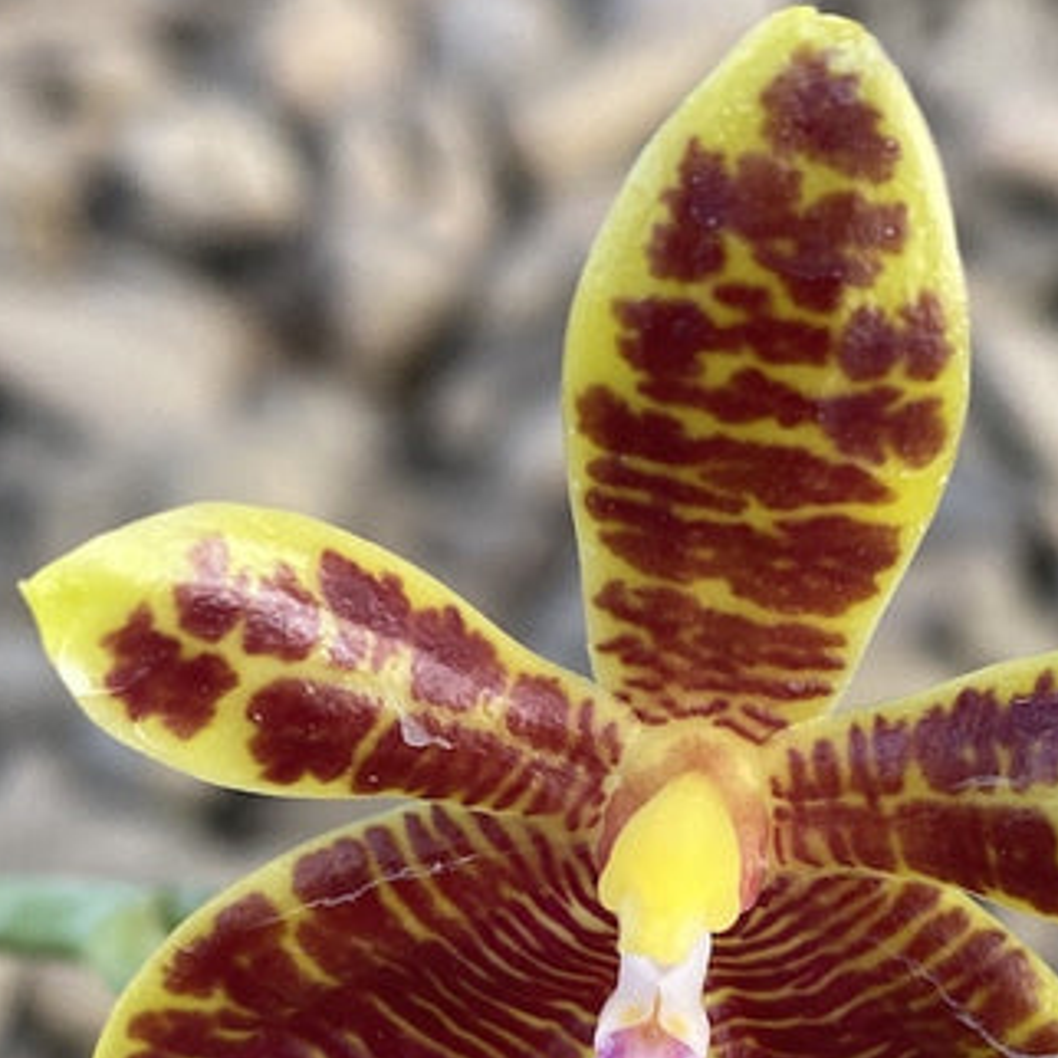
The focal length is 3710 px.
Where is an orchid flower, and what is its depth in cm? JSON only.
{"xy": [688, 790], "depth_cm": 17.2}
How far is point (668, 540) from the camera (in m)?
0.169
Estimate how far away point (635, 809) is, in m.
0.172
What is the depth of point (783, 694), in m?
0.174
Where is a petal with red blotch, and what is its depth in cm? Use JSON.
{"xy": [763, 382], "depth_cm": 16.3}
